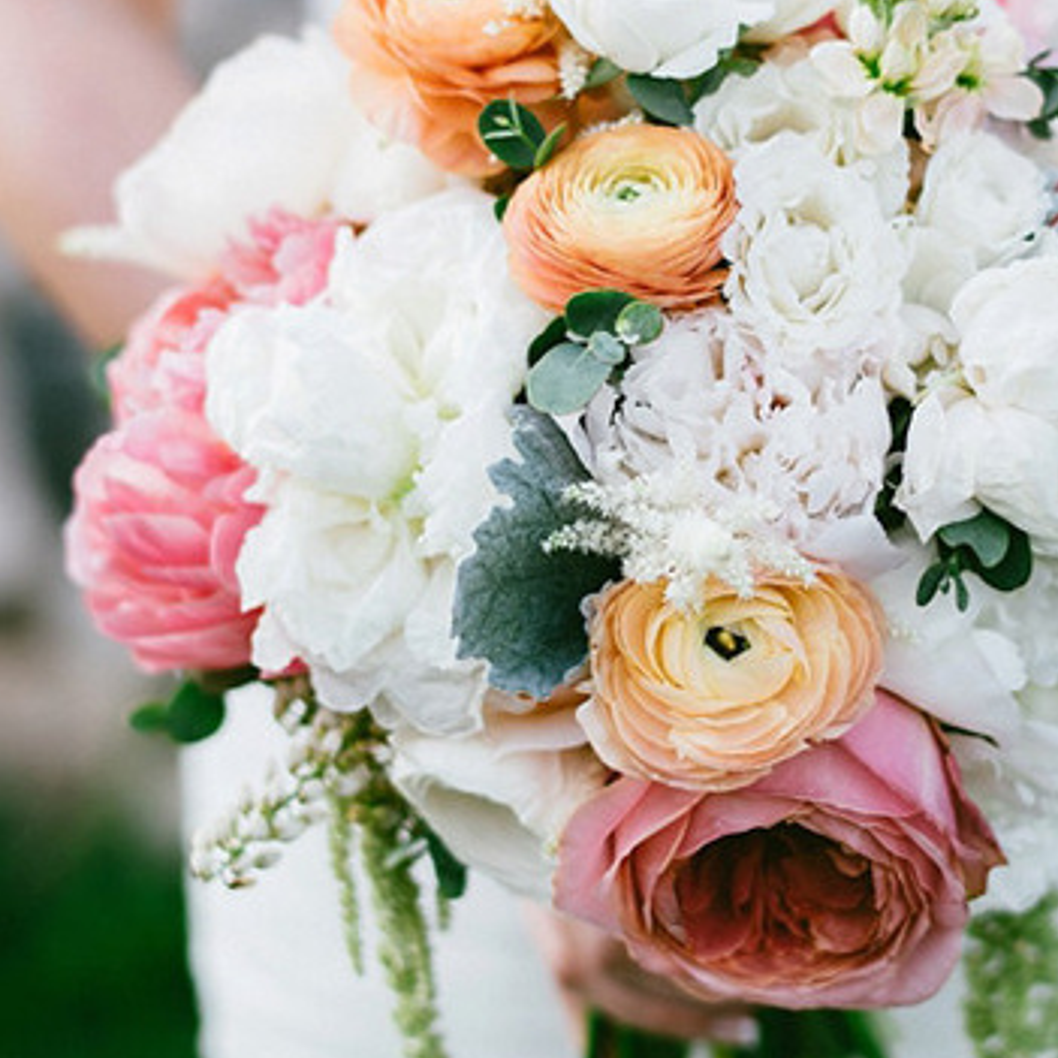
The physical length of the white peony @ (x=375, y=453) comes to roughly 119 mm.
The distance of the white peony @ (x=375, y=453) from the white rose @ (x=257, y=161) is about 121 mm.
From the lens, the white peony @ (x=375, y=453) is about 832 mm away.
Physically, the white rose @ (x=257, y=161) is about 81 mm in length.
